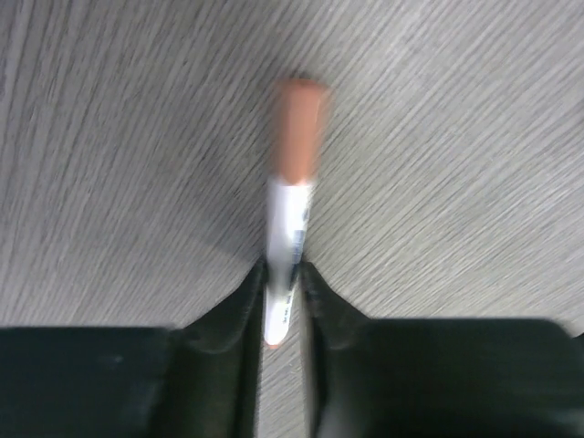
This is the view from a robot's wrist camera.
1. What depth would a depth sensor at the camera report for the red cap located at (300, 132) in centimetres? A rough figure will do. Leave out the unit.
11
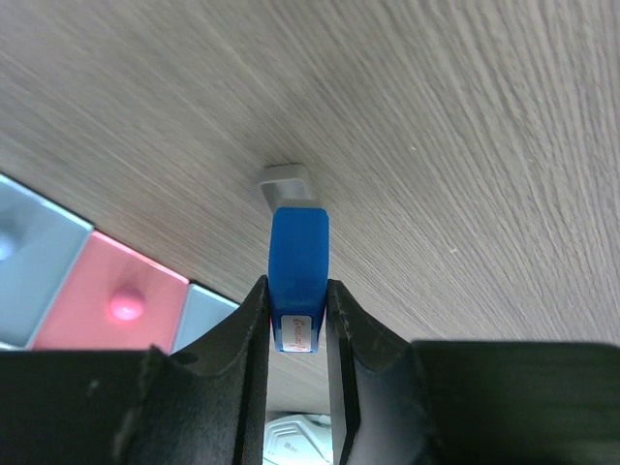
2. What depth would a depth sensor at the camera report for the blue block located at (298, 256) in centimetres? A rough figure will do. Leave out the unit.
13
